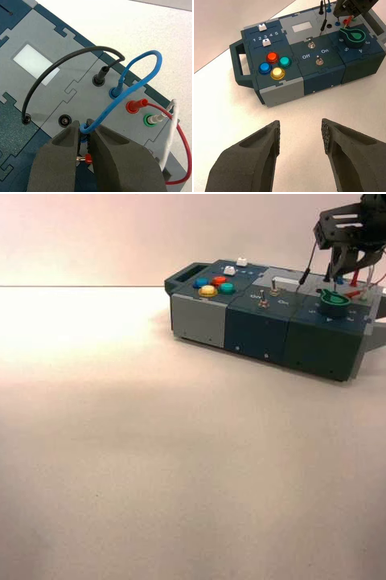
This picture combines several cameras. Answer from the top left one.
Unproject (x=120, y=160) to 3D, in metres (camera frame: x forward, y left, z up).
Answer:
(0.076, -0.010, -0.028)

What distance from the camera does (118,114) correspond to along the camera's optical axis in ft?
0.596

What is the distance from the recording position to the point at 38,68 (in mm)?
179

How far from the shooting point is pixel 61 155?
7.6 centimetres

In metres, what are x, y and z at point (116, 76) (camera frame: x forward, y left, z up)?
(0.189, -0.021, 0.021)

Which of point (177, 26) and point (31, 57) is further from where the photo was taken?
point (177, 26)

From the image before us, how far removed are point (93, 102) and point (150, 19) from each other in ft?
0.701

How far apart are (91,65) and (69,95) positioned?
4.2 cm

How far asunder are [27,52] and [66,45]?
44mm

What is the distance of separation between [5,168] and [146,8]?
0.326 meters

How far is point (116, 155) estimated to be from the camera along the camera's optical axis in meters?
0.079

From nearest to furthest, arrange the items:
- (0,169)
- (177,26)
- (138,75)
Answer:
(0,169) → (138,75) → (177,26)

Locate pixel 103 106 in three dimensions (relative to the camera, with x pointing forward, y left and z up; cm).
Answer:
(18.1, -0.7, -1.1)

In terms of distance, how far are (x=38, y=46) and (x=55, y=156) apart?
0.475 feet

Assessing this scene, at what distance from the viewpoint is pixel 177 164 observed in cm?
18.1

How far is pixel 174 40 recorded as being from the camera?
30.8cm

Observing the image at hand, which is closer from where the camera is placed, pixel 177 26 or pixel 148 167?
pixel 148 167

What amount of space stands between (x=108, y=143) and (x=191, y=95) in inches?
9.77

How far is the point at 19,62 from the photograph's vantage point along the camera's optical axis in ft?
0.581

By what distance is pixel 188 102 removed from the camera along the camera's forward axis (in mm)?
289

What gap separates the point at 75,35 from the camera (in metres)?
0.193

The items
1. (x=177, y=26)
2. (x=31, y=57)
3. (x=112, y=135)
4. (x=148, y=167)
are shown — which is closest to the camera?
(x=148, y=167)

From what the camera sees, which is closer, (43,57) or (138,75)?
(43,57)
